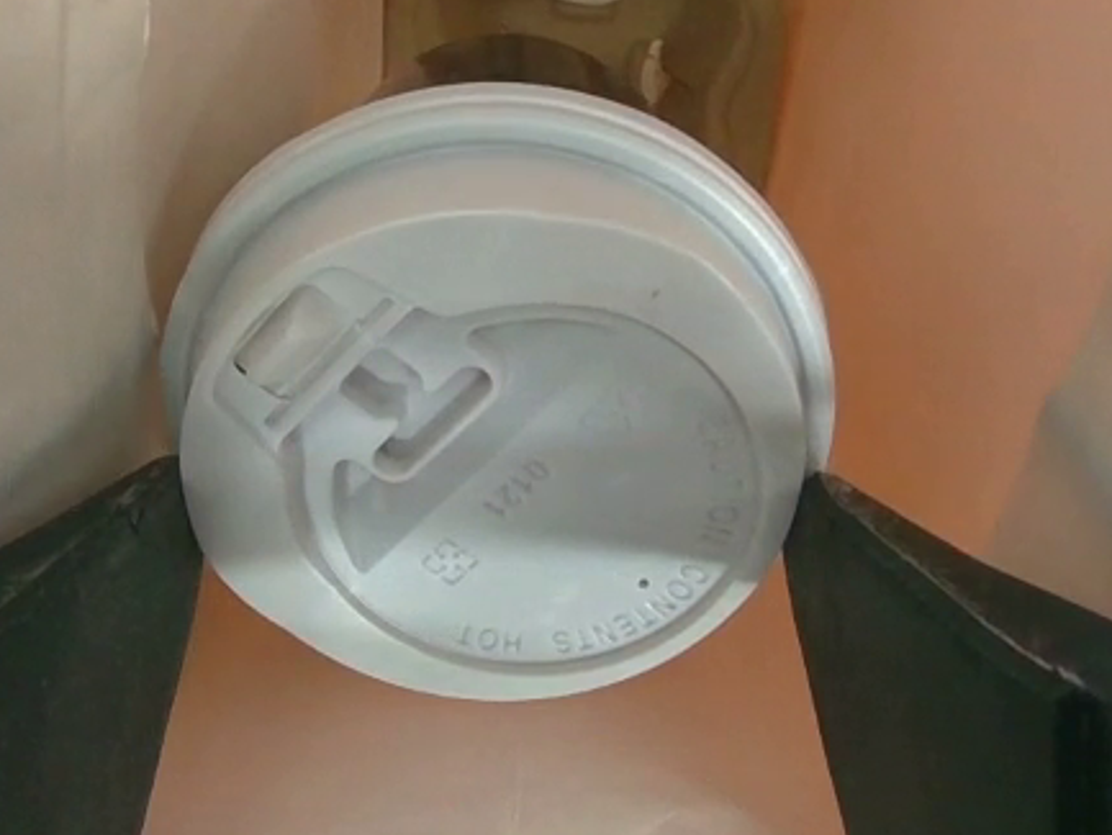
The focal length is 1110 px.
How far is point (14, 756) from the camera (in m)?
0.092
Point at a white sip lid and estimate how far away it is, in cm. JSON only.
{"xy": [502, 353], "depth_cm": 13.1}
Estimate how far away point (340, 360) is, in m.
0.127
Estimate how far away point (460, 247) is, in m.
0.122
